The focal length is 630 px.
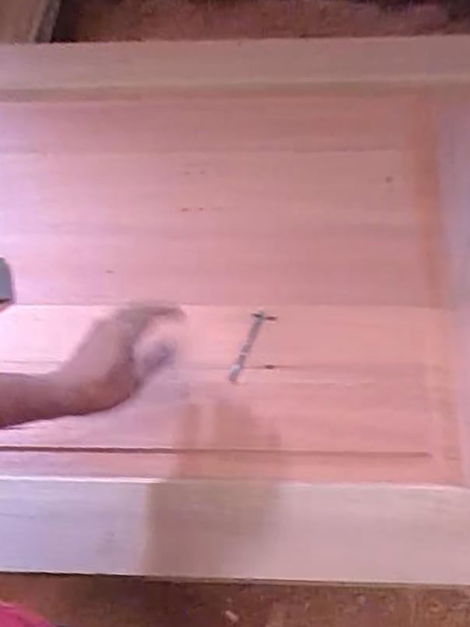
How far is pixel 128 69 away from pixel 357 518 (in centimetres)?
82.4

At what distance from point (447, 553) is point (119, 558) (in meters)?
0.350

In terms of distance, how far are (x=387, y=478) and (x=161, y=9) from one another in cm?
129.3

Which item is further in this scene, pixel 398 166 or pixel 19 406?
pixel 398 166

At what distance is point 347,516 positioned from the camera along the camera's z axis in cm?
66.2

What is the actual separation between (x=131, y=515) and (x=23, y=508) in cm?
12.4

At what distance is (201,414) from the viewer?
29.15 inches

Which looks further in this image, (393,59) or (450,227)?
(393,59)

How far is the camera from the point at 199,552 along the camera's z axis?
2.129ft

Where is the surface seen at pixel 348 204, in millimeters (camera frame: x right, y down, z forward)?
(163, -149, 928)

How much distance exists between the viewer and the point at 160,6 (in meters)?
1.570

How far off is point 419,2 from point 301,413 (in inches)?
47.93

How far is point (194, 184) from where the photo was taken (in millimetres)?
944

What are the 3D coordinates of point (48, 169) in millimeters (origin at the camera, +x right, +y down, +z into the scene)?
(-284, -213, 1015)

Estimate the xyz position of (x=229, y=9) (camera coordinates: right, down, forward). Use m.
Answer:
(-0.010, -0.644, 1.486)

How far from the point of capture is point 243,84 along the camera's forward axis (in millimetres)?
1015

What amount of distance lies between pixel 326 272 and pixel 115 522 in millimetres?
437

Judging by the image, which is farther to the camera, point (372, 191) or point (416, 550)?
point (372, 191)

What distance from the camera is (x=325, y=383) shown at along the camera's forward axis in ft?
2.469

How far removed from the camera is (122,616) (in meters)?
1.338

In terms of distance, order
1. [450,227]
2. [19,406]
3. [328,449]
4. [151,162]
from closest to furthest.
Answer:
[19,406] < [328,449] < [450,227] < [151,162]

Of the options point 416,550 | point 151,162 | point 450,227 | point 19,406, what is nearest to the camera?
point 19,406

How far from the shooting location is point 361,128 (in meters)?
0.971
